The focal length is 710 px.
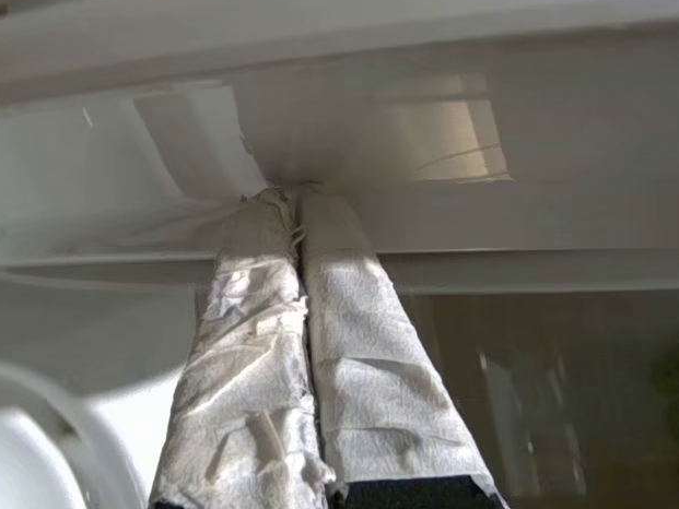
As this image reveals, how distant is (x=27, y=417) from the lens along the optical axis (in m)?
0.432

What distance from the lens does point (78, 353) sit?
17.21 inches

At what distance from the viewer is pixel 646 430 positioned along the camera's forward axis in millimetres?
1680

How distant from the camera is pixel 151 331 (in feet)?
1.601

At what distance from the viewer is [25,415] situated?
43.2cm

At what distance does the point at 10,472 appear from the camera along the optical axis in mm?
449

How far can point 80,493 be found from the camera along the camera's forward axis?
0.456 m

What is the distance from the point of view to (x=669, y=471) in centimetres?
165.6
